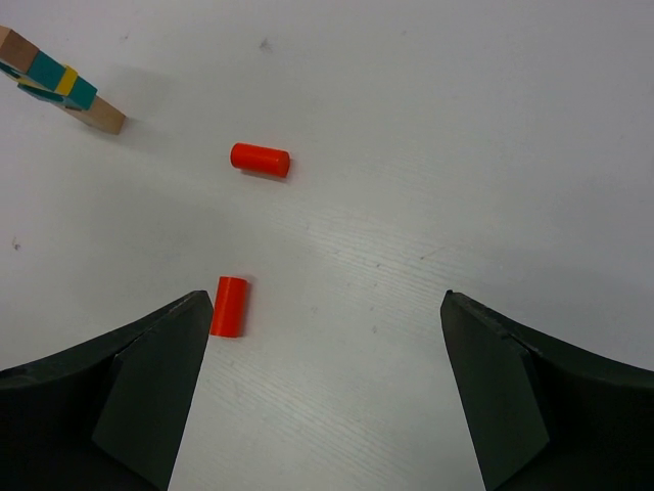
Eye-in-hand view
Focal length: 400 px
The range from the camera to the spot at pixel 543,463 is 7.8 cm.
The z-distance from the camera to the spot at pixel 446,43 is 35.2 cm.
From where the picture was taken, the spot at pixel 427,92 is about 34.6 cm away.
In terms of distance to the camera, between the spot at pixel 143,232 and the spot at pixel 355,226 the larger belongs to the spot at pixel 143,232.
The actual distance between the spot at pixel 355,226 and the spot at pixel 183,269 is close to 16.8 cm.
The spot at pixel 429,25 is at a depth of 36.1 cm.
